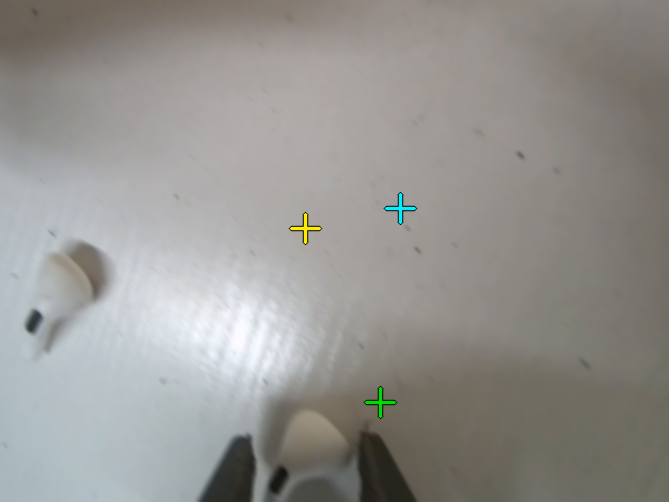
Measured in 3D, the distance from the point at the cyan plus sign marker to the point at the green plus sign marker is 4.5 centimetres.
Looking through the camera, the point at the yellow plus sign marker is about 9.8 centimetres away.
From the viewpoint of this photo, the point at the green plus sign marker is 10.0 centimetres away.
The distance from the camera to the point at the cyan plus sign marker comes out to 9.6 centimetres.
